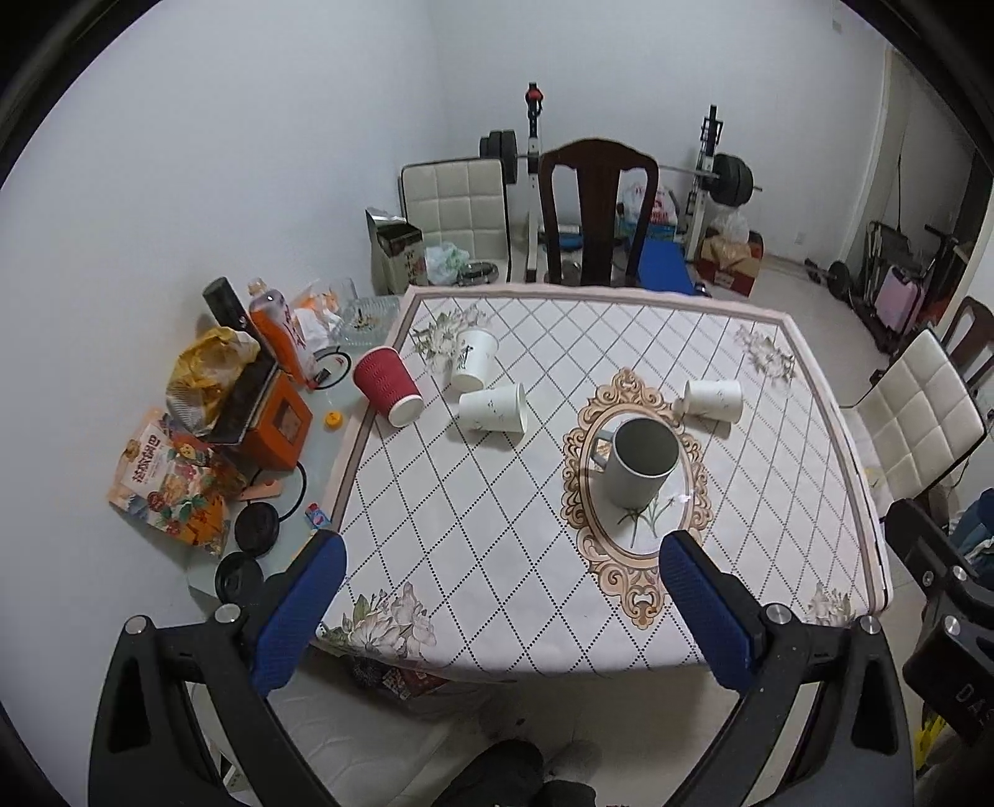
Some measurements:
Prompt: I need the width of the red paper cup.
Response: 7.4 centimeters

Prompt: closer to camera: the red paper cup or the mug at (643, 455)?
Response: The mug

Prompt: How far apart, point to point, are the mug at (643, 455) and the red paper cup at (381, 374)?
Response: 40.0 centimeters

